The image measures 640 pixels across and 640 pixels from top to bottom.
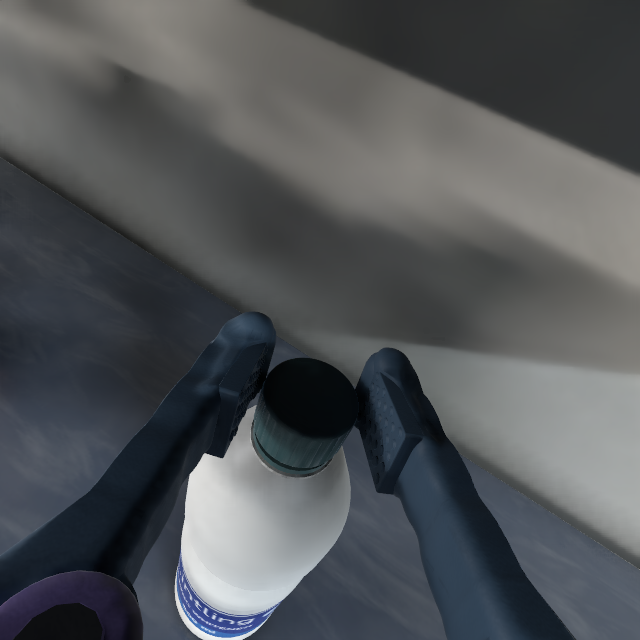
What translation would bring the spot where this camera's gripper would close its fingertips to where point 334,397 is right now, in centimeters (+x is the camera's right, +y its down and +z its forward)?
(0.6, 0.8, -0.9)

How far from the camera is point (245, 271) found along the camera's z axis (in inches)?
17.05

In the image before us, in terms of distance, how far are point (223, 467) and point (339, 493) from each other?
4.4 cm

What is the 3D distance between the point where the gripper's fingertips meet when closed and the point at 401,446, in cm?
4.4

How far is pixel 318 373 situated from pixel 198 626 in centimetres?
18.6

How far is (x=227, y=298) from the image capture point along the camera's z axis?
470 mm

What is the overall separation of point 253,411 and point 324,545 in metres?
0.056

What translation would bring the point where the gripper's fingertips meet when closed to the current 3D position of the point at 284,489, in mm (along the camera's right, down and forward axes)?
(-10, 40, -4)

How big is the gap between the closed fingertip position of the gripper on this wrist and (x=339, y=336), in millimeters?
279

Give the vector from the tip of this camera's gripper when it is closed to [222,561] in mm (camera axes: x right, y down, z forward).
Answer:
(-33, 70, 6)

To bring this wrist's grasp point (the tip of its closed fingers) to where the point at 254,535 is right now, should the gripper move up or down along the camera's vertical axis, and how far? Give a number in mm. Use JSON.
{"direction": "down", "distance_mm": 57}

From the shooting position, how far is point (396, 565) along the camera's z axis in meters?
0.294

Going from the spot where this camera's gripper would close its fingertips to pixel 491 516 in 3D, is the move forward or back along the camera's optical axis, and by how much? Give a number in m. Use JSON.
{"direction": "back", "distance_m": 0.051}

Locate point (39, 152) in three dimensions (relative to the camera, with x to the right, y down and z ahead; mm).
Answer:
(-363, -217, 510)

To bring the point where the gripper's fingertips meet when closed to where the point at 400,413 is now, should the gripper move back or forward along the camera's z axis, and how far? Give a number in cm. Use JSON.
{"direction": "back", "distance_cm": 2.8}

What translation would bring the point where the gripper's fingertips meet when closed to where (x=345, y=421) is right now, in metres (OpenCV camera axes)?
(0.010, 0.014, -0.014)

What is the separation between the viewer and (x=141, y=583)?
24.4 cm

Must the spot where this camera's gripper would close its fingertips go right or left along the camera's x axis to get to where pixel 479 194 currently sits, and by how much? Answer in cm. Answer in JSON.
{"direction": "right", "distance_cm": 11.6}

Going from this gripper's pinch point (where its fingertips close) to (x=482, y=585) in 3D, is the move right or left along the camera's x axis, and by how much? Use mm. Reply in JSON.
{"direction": "right", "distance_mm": 31}

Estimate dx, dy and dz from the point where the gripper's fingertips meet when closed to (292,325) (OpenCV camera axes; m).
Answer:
(-0.029, -0.011, 0.304)
